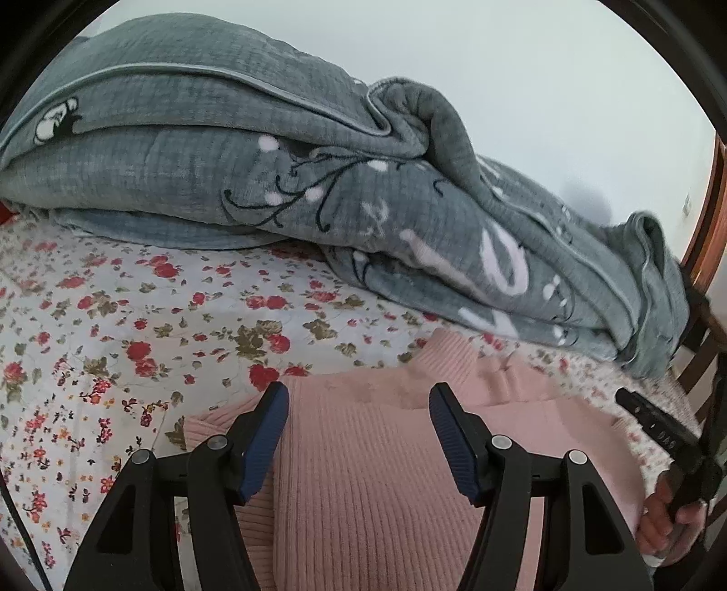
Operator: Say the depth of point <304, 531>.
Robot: 8.3 cm
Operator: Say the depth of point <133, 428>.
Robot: 10.1 cm
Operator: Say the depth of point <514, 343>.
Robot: 30.4 cm
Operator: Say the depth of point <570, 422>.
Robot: 19.9 cm
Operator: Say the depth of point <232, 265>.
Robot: 24.8 cm
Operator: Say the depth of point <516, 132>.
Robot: 46.1 cm
